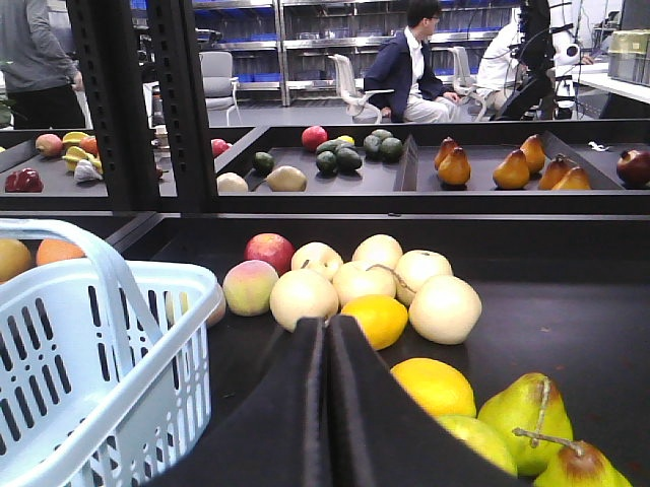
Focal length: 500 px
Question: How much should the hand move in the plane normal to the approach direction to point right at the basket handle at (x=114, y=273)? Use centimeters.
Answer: left 12.8 cm / down 6.9 cm

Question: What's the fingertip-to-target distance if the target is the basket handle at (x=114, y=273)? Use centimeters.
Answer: 23.5 cm

